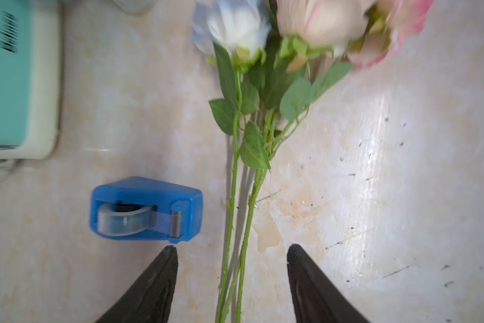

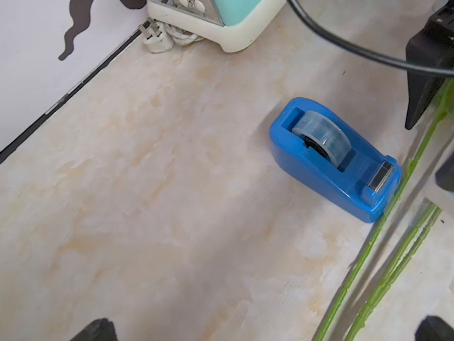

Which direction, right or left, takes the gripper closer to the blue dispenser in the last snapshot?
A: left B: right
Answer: B
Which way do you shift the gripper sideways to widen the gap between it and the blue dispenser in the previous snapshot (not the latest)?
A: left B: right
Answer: B
